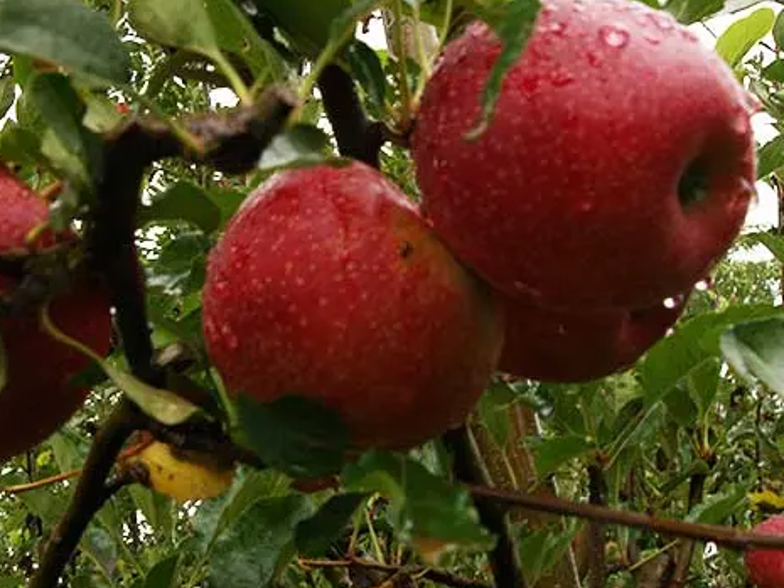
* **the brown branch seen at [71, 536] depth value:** 61.7 centimeters
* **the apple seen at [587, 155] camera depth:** 46.1 centimeters
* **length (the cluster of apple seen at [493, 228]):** 14.2 centimeters
